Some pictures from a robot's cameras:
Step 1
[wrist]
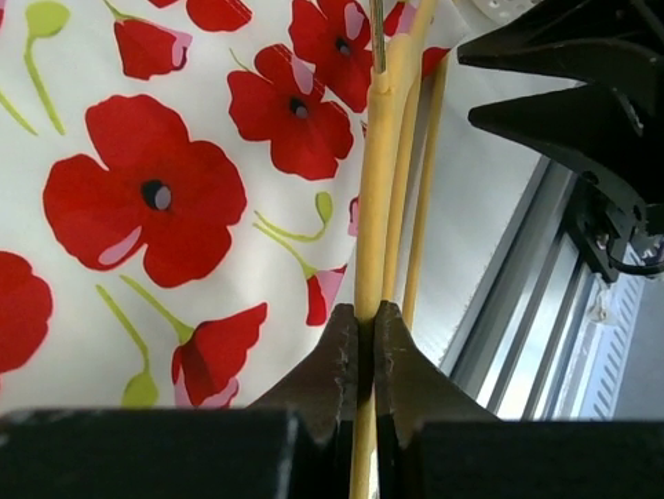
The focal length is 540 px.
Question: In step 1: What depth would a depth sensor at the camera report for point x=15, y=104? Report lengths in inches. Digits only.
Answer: 6

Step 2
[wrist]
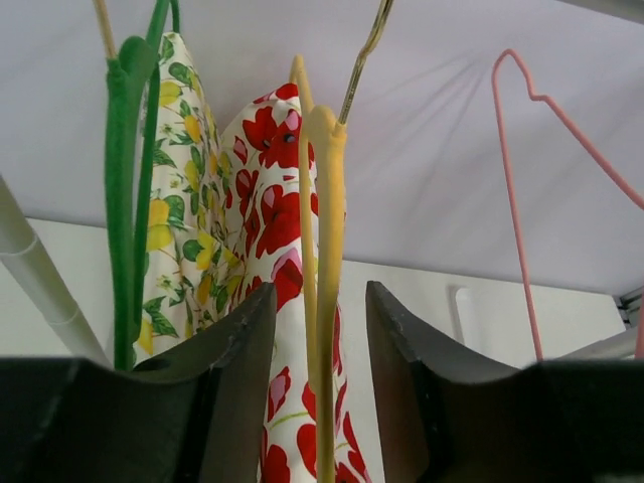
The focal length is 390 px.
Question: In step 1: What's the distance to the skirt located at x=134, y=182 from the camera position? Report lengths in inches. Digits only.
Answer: 7

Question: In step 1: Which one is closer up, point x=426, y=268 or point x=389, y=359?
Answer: point x=389, y=359

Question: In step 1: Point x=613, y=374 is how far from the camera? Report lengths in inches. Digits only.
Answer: 15

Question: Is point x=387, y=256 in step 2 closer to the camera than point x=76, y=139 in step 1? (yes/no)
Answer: no

